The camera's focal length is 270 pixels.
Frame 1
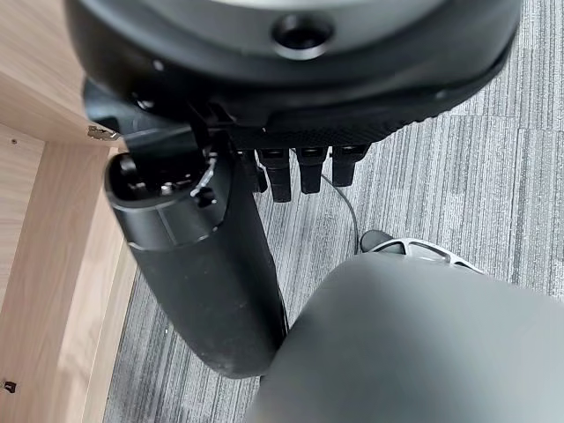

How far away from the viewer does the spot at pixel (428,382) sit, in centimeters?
6.7
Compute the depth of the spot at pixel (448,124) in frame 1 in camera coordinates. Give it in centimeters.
57.0
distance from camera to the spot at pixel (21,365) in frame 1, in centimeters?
63.6
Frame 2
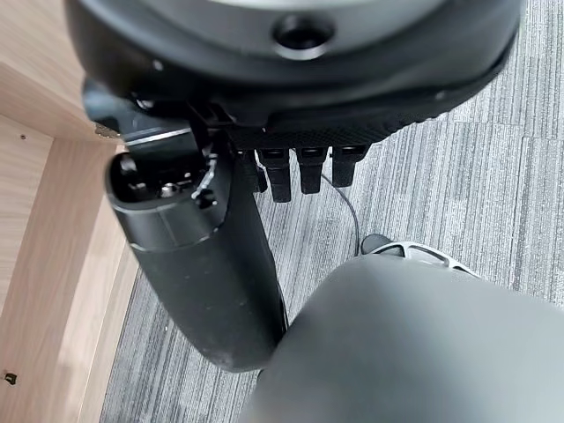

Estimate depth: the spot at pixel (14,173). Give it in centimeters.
63.6
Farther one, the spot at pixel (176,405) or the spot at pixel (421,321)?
spot at pixel (176,405)
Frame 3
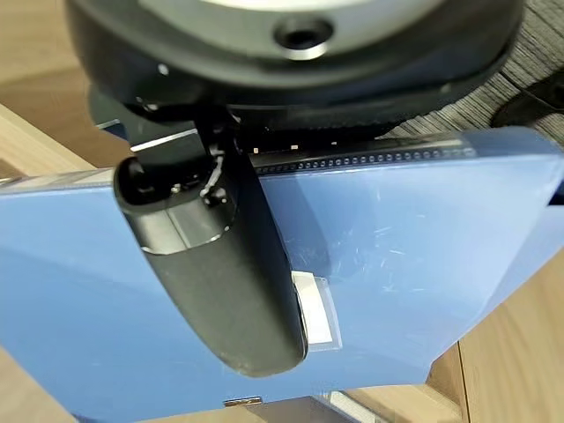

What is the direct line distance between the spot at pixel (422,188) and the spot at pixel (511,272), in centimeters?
6.3
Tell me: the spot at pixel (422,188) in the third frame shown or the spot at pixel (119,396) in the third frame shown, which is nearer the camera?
spot at pixel (422,188) in the third frame shown
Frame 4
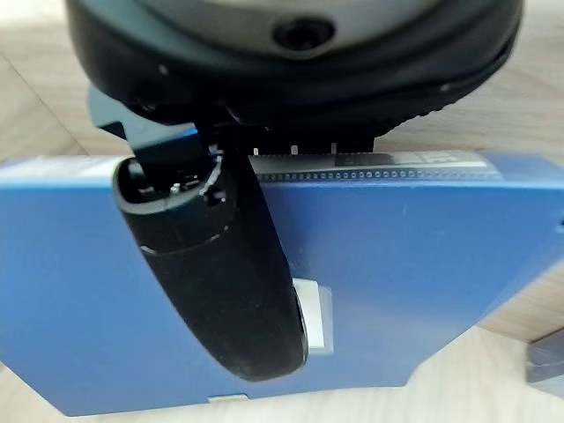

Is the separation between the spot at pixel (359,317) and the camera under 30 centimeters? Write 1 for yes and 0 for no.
1
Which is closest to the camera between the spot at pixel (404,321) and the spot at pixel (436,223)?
spot at pixel (436,223)
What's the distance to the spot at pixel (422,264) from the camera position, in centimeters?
10.5
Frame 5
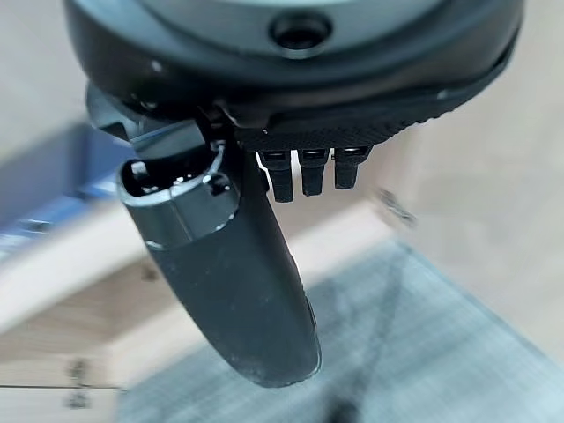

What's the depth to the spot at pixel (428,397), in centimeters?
53.5
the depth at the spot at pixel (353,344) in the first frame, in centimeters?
7.7
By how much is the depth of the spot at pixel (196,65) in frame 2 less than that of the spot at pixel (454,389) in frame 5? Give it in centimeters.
48.6
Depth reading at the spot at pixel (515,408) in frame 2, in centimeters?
6.2
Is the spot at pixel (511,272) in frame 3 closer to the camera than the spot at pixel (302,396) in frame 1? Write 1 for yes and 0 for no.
0
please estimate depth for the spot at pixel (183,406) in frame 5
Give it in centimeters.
63.0
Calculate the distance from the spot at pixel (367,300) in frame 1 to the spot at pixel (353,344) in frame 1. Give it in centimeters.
1.9
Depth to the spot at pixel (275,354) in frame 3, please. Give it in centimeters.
8.4
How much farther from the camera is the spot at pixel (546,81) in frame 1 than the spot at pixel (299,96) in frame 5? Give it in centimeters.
48.5
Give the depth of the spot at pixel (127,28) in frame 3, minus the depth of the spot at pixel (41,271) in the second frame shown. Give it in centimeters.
-62.4
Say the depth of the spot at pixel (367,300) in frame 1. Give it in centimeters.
9.2
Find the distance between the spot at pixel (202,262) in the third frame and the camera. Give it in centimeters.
6.1
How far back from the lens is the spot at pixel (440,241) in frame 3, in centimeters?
9.6
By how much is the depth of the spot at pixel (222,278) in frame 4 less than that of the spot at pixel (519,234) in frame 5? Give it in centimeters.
26.0
